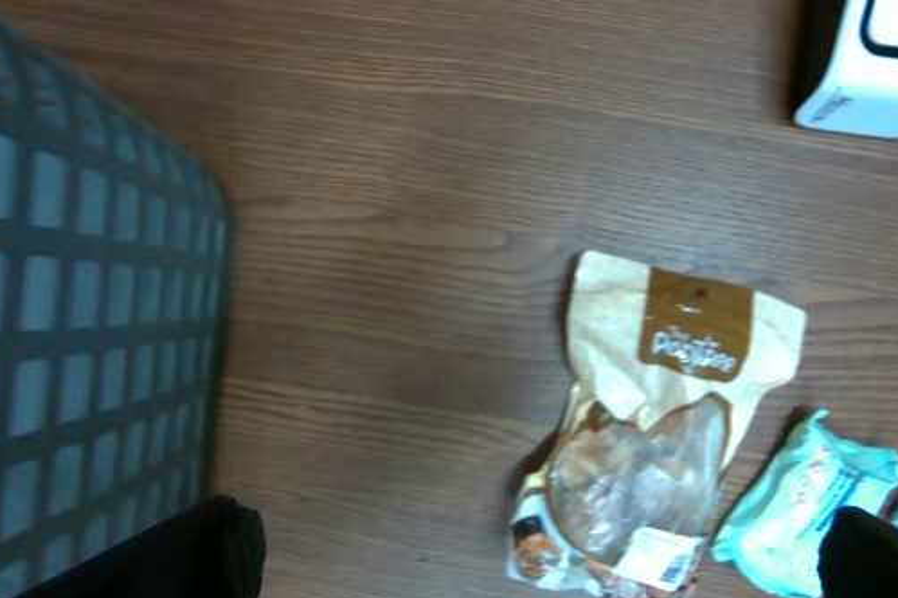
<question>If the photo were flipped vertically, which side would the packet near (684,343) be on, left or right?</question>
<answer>right</answer>
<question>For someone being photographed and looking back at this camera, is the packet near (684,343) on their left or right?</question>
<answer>left</answer>
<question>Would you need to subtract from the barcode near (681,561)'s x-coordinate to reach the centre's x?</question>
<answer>yes</answer>
